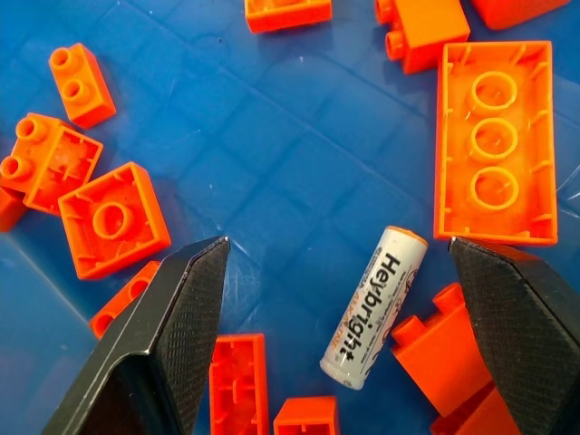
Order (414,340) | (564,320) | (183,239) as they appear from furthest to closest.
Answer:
(183,239)
(414,340)
(564,320)

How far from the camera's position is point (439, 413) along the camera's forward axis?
0.109m

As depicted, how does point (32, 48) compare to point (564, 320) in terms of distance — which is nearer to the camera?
point (564, 320)

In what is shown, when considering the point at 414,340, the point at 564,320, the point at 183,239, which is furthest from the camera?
the point at 183,239

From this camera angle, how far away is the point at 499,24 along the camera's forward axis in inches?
5.04

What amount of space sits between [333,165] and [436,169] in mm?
36

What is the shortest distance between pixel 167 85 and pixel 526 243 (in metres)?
0.145

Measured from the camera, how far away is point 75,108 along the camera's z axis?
147 mm

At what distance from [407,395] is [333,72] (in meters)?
0.118

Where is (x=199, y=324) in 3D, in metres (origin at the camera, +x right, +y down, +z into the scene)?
(-0.019, 0.023, 0.077)

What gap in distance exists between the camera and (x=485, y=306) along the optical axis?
0.084m

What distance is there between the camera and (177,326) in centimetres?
6.6

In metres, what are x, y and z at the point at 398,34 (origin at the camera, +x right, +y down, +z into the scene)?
(0.040, -0.065, 0.127)

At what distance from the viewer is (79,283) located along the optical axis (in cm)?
13.9

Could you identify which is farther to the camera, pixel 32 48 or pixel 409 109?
pixel 32 48

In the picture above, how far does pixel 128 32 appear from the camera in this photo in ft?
0.525

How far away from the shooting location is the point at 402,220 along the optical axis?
0.123 meters

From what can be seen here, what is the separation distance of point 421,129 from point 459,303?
2.42 inches

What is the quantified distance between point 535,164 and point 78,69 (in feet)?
0.591

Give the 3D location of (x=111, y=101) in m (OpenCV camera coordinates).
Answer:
(-0.075, -0.051, 0.153)

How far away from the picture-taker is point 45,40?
0.166m

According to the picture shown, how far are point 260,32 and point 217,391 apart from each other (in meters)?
0.137

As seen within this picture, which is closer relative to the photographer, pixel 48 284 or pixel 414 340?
pixel 414 340
